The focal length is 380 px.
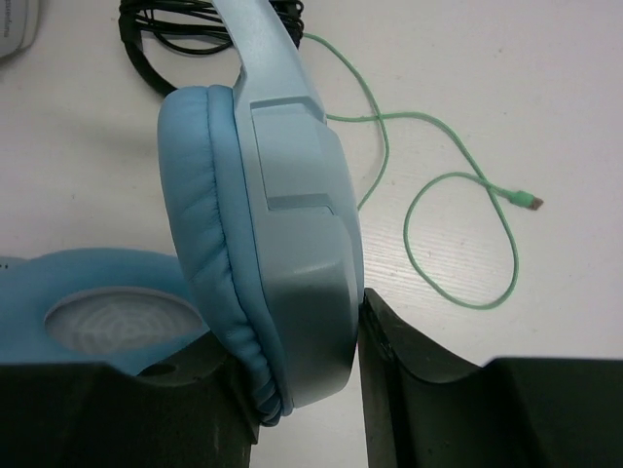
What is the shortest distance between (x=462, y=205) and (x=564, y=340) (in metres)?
0.172

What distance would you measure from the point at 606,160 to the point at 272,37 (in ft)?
1.445

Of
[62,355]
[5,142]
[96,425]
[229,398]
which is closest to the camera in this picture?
[96,425]

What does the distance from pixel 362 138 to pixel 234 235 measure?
32.5 centimetres

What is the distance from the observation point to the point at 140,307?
17.4 cm

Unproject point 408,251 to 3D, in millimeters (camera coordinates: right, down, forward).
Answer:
(92, 14, 382)

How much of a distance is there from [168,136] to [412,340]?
0.074 metres

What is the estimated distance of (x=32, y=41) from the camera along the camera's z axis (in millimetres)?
376

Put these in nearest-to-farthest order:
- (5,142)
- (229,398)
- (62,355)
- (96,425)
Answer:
(96,425), (229,398), (62,355), (5,142)

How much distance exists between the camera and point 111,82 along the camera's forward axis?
0.379m

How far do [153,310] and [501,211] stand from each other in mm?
345

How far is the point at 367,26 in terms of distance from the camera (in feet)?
1.292

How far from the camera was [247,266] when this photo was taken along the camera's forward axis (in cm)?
8.4

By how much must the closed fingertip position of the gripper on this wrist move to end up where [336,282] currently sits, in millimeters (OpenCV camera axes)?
(7, -13, -59)

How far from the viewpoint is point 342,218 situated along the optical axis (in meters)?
0.092

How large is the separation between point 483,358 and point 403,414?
361 millimetres

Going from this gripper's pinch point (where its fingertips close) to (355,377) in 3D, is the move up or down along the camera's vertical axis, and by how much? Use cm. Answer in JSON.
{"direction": "down", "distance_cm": 11.5}

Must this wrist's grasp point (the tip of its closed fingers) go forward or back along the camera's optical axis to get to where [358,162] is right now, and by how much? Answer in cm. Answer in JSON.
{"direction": "forward", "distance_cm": 23.7}

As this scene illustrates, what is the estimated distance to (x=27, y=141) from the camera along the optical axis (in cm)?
37.2

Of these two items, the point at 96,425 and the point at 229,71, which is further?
the point at 229,71

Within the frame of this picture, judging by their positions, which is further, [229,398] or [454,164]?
[454,164]

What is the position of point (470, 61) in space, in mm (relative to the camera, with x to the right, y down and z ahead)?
(161, -182, 396)

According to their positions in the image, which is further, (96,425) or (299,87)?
(299,87)

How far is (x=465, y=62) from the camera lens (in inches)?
15.60

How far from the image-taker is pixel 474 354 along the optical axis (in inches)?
14.99

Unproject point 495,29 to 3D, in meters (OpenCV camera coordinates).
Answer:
(0.190, -0.218, 0.400)

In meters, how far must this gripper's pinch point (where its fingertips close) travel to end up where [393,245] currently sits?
0.248
